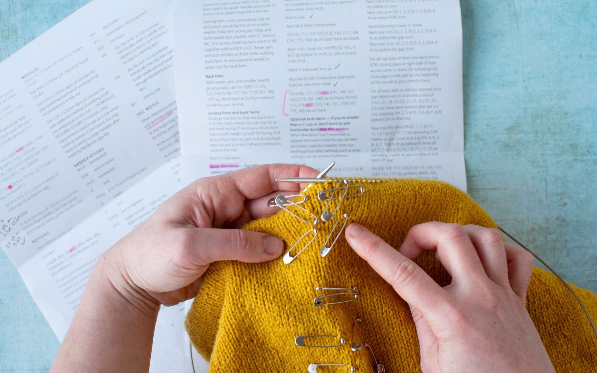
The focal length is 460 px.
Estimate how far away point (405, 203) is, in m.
0.37
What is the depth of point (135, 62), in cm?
47.8
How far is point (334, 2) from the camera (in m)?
0.46
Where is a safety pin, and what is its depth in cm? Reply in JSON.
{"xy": [302, 343], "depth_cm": 34.1}
